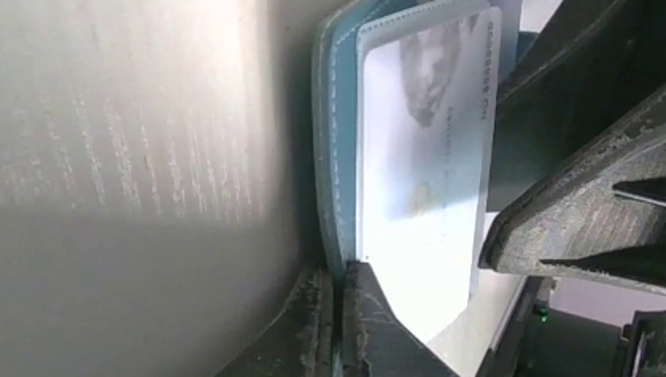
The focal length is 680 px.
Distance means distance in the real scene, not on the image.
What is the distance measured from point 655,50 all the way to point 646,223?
0.06 metres

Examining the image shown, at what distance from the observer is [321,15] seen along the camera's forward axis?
133 mm

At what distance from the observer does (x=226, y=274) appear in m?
0.12

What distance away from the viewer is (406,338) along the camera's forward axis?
9.8cm

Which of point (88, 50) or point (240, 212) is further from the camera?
point (240, 212)

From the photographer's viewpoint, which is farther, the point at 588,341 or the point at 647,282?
the point at 588,341

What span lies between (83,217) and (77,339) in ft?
0.06

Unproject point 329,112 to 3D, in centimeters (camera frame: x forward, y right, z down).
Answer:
(12.6, -0.1, -1.4)

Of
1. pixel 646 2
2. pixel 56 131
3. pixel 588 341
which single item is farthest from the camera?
pixel 588 341

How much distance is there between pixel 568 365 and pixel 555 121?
287mm

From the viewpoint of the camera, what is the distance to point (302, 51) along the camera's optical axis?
13.0cm

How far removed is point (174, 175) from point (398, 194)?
64 mm

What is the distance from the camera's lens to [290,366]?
89 mm

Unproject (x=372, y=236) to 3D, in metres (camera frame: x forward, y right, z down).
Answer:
(0.148, 0.009, 0.010)

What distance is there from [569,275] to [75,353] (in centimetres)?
12.0

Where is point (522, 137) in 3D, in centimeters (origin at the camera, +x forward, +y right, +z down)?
(19.2, 5.3, -1.4)

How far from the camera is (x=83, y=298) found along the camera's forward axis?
0.09 m

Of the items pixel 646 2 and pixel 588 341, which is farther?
pixel 588 341

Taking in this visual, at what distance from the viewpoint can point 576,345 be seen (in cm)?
44.0

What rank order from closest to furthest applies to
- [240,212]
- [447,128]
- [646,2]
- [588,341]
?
[240,212], [447,128], [646,2], [588,341]

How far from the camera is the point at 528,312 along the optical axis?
1.504 ft

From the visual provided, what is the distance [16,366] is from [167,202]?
0.101 feet

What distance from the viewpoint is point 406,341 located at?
97 mm
